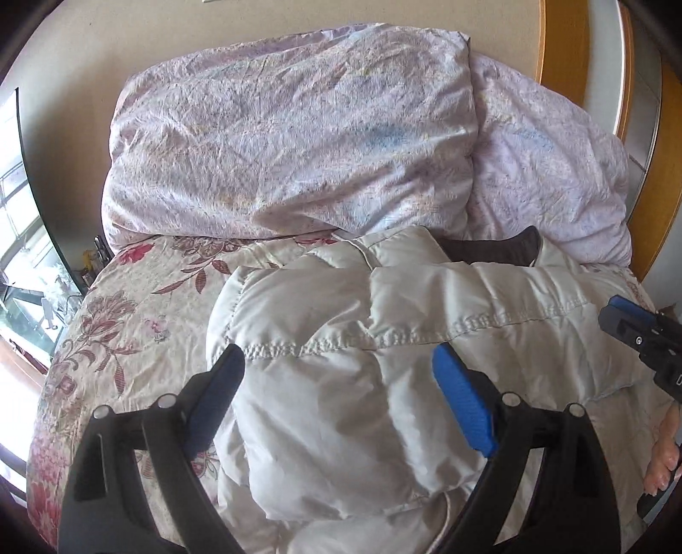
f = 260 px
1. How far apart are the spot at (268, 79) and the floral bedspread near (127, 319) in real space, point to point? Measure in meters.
~0.354m
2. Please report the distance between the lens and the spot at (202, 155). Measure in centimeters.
30.4cm.
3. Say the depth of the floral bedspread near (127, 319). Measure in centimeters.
Estimated at 23.6cm.
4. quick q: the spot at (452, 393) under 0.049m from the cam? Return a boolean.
False
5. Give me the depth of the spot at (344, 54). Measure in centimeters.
Its depth is about 25.9cm.
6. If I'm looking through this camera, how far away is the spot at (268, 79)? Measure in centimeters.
It's 26.6cm away.
